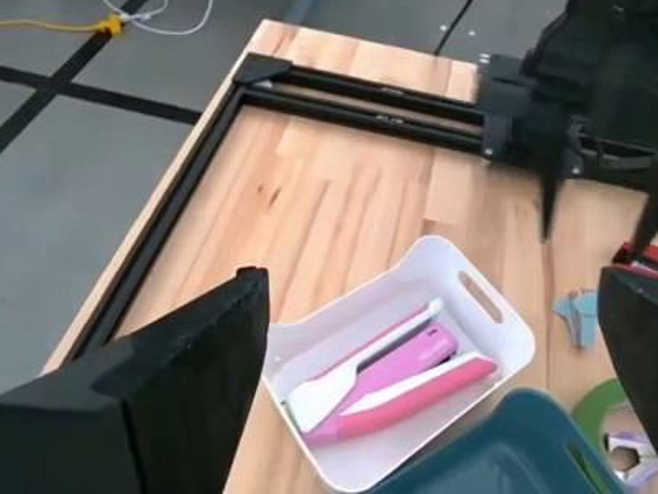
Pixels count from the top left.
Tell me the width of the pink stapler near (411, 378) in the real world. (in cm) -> Close to 6.6 cm.
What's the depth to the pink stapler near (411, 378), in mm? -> About 441 mm.
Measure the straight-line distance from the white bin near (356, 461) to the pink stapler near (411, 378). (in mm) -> Roughly 76 mm.
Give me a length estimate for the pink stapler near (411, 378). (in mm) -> I'd say 147 mm.
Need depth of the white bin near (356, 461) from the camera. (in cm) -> I'd say 41.1 cm.
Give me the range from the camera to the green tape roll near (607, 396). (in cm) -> The camera is 46.7 cm from the green tape roll near (607, 396).
